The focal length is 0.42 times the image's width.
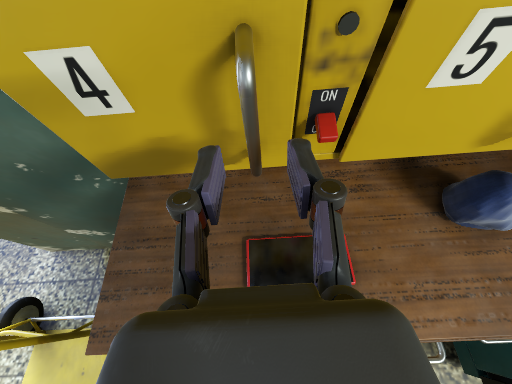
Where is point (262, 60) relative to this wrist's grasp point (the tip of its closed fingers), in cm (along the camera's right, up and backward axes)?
(0.4, 7.2, -0.9)

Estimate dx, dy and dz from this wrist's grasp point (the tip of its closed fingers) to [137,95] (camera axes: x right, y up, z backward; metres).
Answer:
(-0.085, 0.057, -0.027)

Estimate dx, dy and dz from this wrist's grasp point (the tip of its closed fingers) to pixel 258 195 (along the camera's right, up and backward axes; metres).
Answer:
(0.004, -0.018, -0.237)

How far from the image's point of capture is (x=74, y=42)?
0.427ft

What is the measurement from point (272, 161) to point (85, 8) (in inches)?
6.94

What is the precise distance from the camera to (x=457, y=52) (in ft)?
0.476

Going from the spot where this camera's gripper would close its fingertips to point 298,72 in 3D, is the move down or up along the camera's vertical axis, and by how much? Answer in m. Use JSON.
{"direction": "up", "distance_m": 0.069}

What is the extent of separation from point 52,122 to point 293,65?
0.193 meters

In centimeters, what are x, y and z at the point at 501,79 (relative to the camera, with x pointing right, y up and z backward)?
(17.9, 8.2, -16.5)

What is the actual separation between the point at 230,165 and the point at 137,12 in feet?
0.485

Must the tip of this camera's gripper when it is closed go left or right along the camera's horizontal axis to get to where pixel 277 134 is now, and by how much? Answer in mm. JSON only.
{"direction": "right", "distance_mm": 20}

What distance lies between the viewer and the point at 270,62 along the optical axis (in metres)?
0.146

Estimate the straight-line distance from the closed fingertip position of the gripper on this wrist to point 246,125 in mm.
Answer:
31

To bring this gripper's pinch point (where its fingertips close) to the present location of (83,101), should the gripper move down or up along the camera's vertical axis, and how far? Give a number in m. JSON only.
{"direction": "up", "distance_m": 0.054}

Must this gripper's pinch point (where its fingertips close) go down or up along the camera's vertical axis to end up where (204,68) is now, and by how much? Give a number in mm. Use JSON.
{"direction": "up", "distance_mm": 68}

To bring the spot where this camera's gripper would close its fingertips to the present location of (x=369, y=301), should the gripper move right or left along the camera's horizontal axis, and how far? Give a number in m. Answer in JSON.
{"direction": "right", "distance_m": 0.027}

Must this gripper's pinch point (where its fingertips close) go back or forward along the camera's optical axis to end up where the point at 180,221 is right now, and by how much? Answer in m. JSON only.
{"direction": "back", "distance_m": 0.041}

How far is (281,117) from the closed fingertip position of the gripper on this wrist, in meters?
0.075

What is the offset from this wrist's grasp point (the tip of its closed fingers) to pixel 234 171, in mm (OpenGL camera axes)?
(-38, 24, -262)

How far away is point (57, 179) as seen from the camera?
452mm
